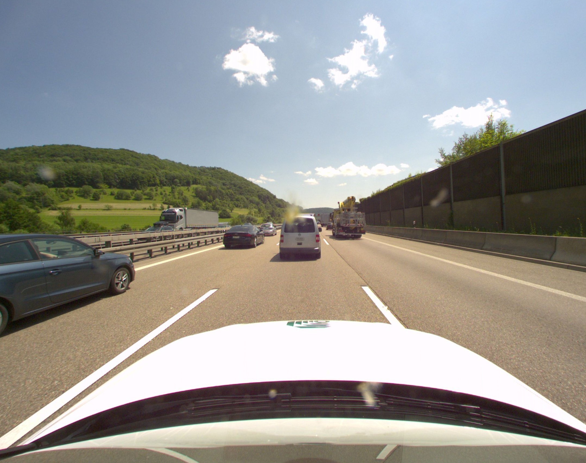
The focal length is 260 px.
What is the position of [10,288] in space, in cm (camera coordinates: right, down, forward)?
(-385, 76, 379)

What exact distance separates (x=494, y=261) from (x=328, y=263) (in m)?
5.92

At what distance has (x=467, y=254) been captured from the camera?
36.6 feet

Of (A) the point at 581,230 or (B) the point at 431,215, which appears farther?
(B) the point at 431,215

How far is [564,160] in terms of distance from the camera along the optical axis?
1010 centimetres

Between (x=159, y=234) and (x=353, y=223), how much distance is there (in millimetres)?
15330

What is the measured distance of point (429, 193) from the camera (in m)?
21.9

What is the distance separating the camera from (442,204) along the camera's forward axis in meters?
19.6

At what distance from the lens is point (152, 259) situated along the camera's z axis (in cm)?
1174

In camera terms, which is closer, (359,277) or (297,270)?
(359,277)

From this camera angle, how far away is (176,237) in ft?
50.4

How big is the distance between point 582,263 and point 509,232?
384 cm

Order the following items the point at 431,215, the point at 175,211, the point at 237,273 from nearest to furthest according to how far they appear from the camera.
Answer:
the point at 237,273
the point at 431,215
the point at 175,211

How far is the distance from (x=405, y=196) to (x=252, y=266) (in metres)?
23.5

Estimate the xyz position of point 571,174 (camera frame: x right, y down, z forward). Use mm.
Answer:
(11048, -2234, 9865)

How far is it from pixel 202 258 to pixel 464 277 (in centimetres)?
962

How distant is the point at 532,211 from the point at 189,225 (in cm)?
4023

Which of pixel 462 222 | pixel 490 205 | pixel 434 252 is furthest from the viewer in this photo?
pixel 462 222

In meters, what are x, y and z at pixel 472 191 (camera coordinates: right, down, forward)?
(11.26, -2.48, 15.97)

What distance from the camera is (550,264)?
27.8 feet

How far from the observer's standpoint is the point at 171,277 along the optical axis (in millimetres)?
7697

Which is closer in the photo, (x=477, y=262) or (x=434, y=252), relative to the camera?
(x=477, y=262)

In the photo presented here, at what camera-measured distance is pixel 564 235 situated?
27.6 ft
